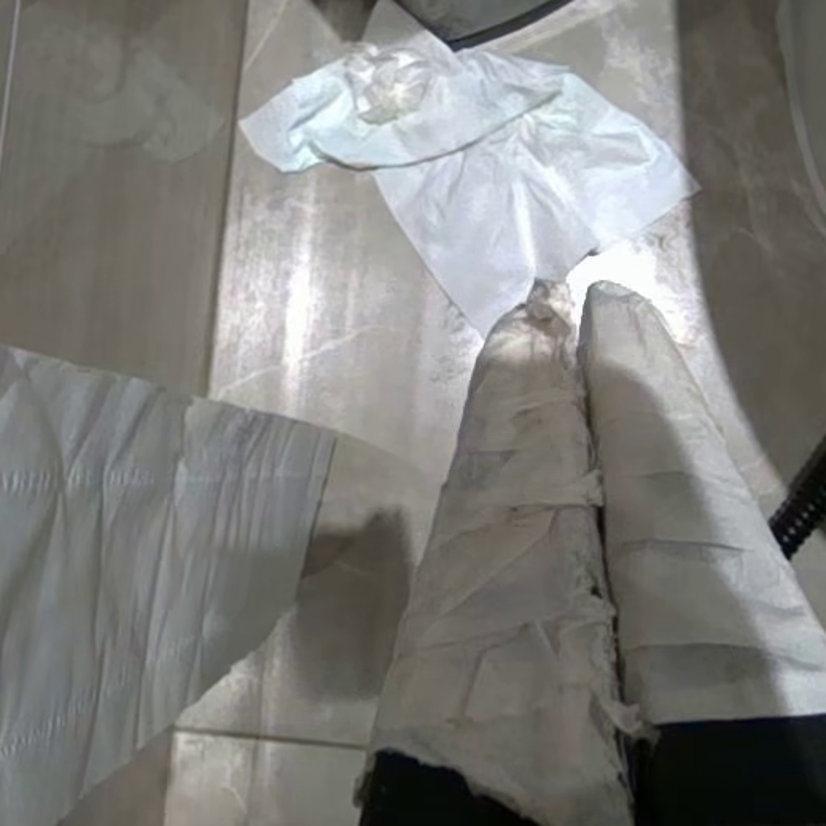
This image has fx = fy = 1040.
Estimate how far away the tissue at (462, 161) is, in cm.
64.3
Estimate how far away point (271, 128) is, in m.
0.657
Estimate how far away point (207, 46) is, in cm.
59.7
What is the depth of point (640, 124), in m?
0.655
